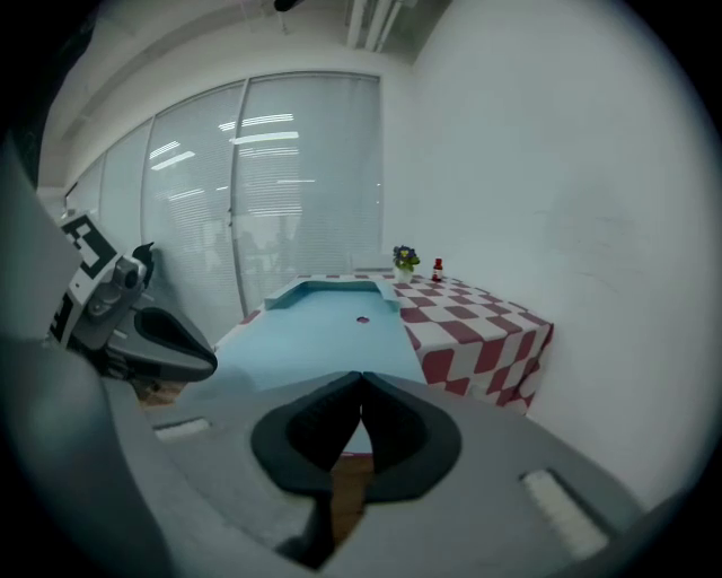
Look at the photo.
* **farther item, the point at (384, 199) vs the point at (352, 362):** point at (384, 199)
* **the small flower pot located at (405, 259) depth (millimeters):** 640
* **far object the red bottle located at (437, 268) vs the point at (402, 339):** red bottle located at (437, 268)
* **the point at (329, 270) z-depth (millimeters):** 1228
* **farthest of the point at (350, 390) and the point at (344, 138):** point at (344, 138)
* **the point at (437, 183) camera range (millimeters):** 852
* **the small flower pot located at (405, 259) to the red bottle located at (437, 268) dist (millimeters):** 214
